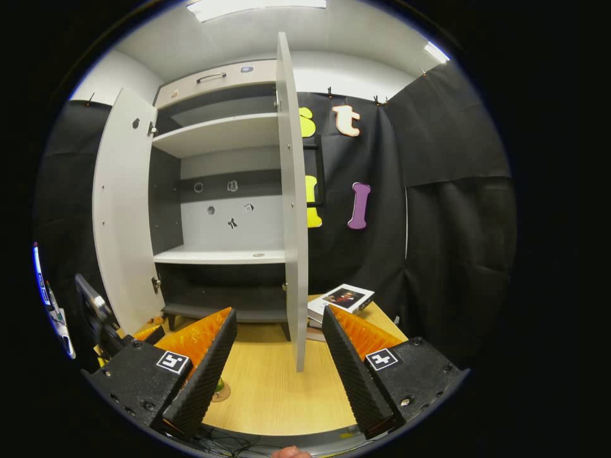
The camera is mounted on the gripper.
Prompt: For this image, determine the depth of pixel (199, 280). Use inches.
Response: About 32.7 in.

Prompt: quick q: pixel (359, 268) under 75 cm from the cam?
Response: No.

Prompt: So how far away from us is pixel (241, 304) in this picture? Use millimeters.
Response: I'd say 627 mm.

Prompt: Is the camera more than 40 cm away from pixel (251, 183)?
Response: Yes.

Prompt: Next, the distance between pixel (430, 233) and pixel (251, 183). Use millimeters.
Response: The distance is about 1005 mm.

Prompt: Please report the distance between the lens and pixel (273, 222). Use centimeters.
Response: Around 83.6 cm.

